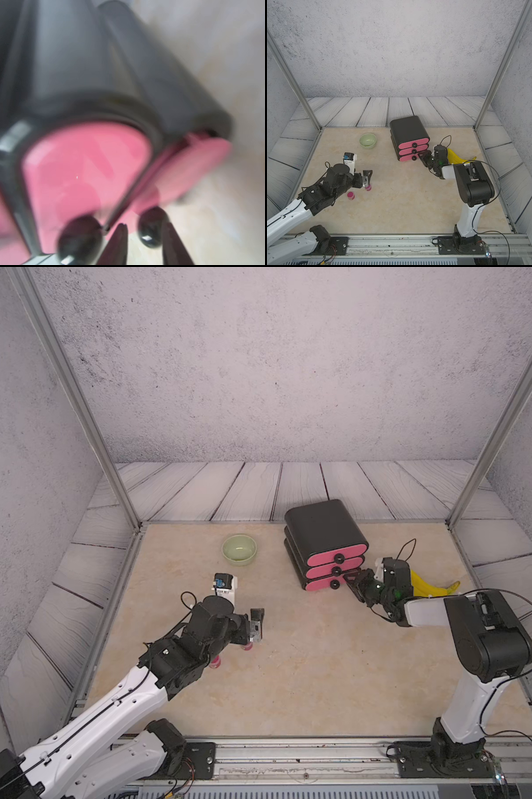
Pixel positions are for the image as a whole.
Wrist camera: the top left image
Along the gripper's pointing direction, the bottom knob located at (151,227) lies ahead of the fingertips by 9 millimetres.
